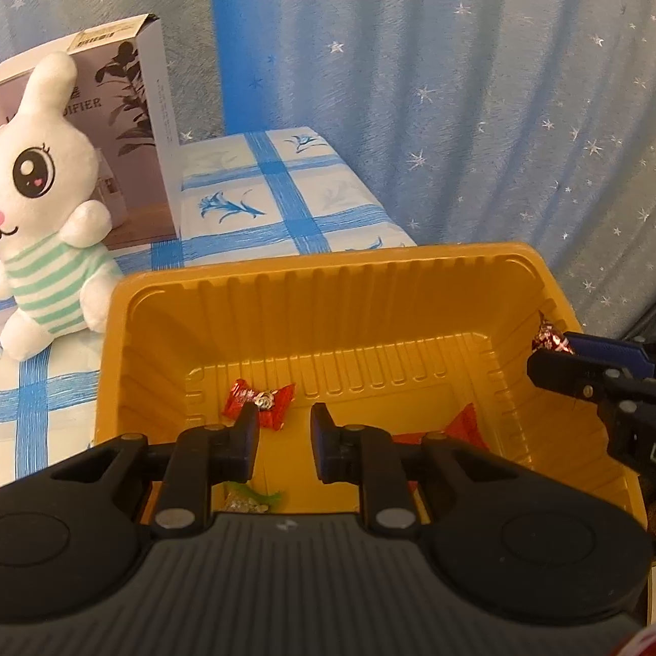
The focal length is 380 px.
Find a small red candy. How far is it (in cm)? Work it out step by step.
Position in the image: (274, 401)
Opposite edges: (229, 393), (287, 408)
Size in pixels = √((287 − 229)² + (408 − 393)²) = 60 px
Physical size ≈ 3.5 cm
Distance from the camera = focal length × physical size ÷ size in pixels = 380 × 3.5 ÷ 60 = 22.2 cm
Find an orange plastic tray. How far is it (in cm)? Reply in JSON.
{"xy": [397, 338], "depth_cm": 25.1}
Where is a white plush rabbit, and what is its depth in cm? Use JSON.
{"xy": [24, 178], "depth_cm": 16.8}
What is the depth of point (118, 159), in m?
0.246
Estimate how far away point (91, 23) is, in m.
0.275
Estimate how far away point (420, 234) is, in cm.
61.6
